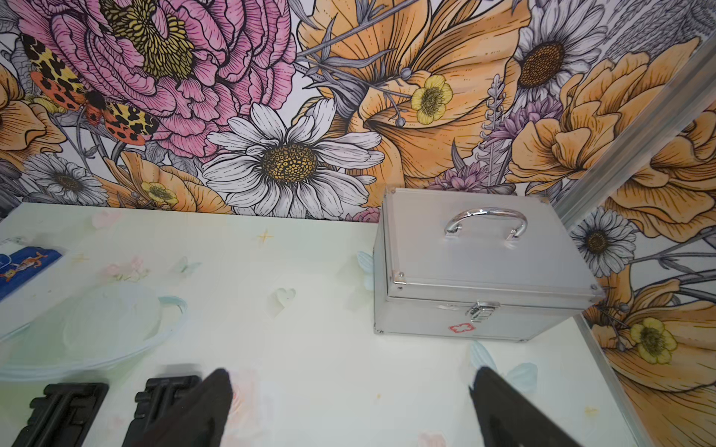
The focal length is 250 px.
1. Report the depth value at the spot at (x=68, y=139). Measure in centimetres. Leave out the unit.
42.5
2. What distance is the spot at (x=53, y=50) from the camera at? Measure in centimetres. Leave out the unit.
33.0
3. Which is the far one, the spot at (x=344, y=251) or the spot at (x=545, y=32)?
spot at (x=344, y=251)
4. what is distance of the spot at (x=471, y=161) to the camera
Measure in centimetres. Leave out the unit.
45.6
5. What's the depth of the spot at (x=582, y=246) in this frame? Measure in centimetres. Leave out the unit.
50.3
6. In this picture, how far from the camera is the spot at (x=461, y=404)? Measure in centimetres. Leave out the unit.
36.0
